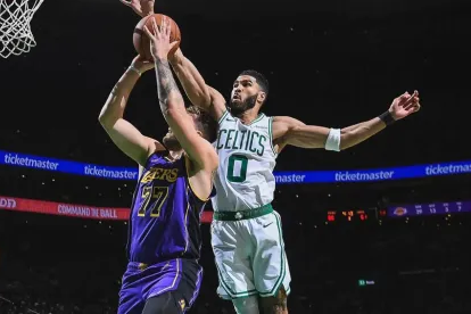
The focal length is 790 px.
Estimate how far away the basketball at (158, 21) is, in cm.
452.3
